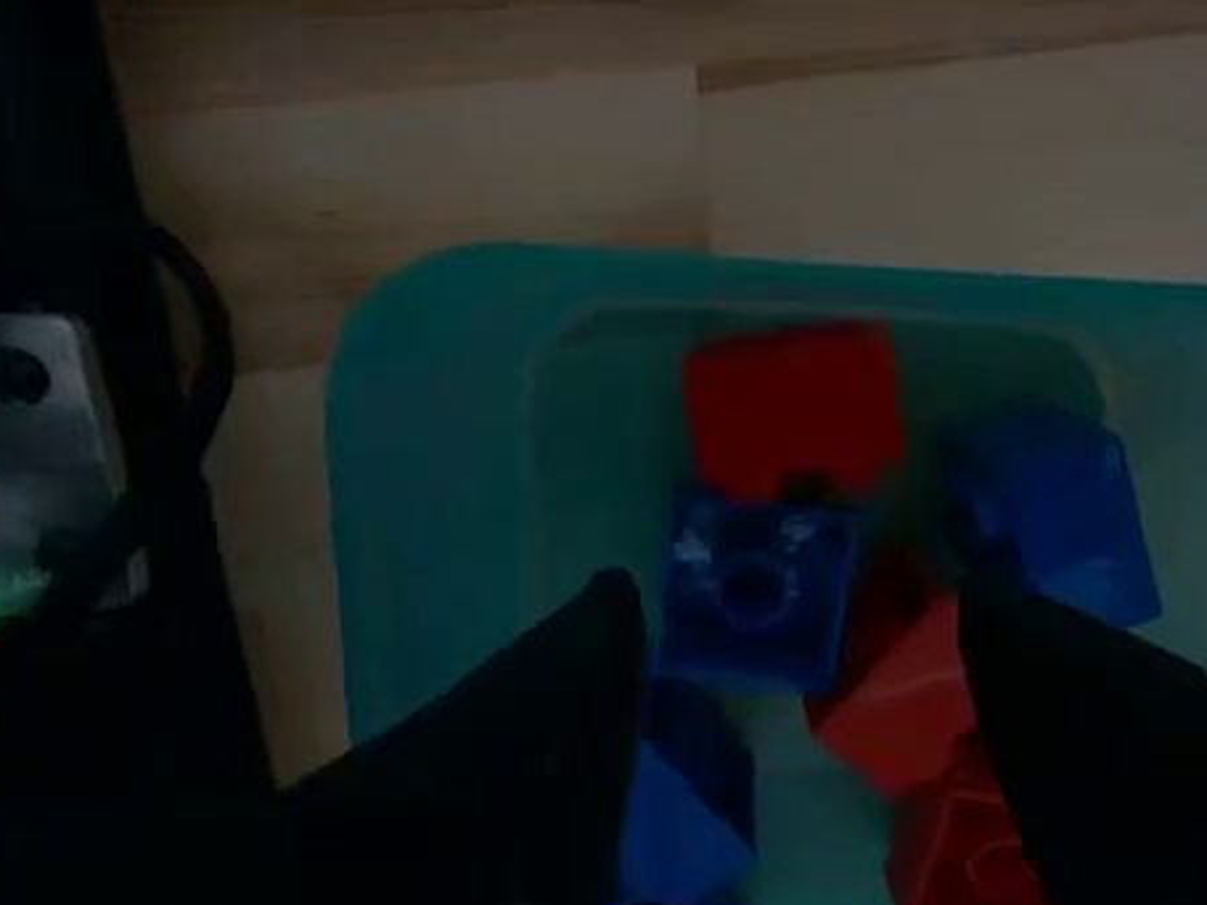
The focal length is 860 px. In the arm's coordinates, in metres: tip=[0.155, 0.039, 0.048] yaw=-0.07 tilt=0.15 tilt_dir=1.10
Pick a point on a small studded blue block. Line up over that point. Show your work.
Small studded blue block: pixel (758, 586)
Going straight down, the gripper lands at: (784, 537)
Offset right in the image ~ -0.003 m
Offset up in the image ~ -0.009 m
Image right, in the arm's axes = (cos(yaw), sin(yaw)) = (cos(-0.07), sin(-0.07)) = (0.998, -0.070)
Image up, in the arm's axes = (-sin(yaw), cos(yaw)) = (0.070, 0.998)
Move = offset right * image right + offset up * image up = -0.003 * (0.998, -0.070) + (-0.009) * (0.070, 0.998) = (-0.004, -0.009) m
Goal = tip + move = (0.155, 0.039) + (-0.004, -0.009) = (0.151, 0.030) m
Distance to move = sqrt((-0.004)**2 + (-0.009)**2) = 0.010 m
Lined up before the move (within 0.02 m)? 0.010 < 0.02, so yes
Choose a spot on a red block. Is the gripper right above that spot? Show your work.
Red block: pixel (790, 403)
Going straight down, the gripper lands at: (784, 537)
Offset right in the image ~ 0.001 m
Offset up in the image ~ 0.021 m
Image right, in the arm's axes = (cos(yaw), sin(yaw)) = (cos(-0.07), sin(-0.07)) = (0.998, -0.070)
Image up, in the arm's axes = (-sin(yaw), cos(yaw)) = (0.070, 0.998)
Move = offset right * image right + offset up * image up = 0.001 * (0.998, -0.070) + 0.021 * (0.070, 0.998) = (0.002, 0.021) m
Goal = tip + move = (0.155, 0.039) + (0.002, 0.021) = (0.157, 0.060) m
Distance to move = sqrt(0.002**2 + 0.021**2) = 0.021 m
Lined up (within 0.02 m)? 0.021 >= 0.02, so no
